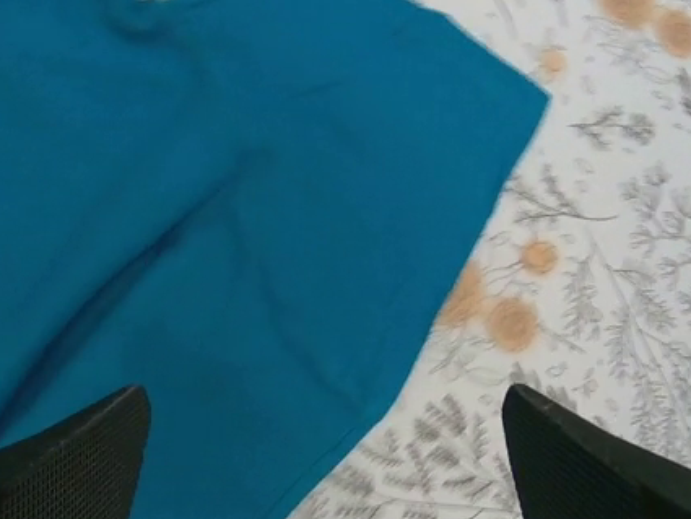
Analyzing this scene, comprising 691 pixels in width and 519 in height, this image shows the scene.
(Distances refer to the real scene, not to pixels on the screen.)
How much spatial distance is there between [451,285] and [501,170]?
67mm

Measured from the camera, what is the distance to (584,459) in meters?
0.101

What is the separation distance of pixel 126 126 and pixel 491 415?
0.219 meters

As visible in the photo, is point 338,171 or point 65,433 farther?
point 338,171

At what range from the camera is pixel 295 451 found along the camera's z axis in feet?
0.926

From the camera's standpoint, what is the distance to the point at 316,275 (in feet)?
0.968

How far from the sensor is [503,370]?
322mm

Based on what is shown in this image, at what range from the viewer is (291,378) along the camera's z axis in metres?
0.286

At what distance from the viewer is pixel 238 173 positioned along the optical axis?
0.954 ft

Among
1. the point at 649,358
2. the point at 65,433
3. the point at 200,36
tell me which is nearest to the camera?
the point at 65,433

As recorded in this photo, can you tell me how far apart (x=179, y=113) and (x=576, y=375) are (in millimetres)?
236

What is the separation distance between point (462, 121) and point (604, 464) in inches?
10.10

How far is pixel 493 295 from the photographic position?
32.6 centimetres

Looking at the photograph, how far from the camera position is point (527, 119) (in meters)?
0.342

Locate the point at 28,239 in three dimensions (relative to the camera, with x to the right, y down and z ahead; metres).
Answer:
(-0.132, -0.008, 0.263)

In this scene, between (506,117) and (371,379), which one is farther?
(506,117)

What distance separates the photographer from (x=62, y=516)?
0.098 metres

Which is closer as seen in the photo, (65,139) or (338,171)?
(65,139)

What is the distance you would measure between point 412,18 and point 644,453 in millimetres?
276

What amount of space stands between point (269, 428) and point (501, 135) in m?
0.188

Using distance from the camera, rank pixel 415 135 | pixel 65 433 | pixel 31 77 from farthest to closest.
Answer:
pixel 415 135 → pixel 31 77 → pixel 65 433

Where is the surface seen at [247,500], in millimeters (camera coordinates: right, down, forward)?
(-43, 106, 273)

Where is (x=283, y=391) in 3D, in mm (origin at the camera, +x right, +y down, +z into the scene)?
(-28, 60, 284)
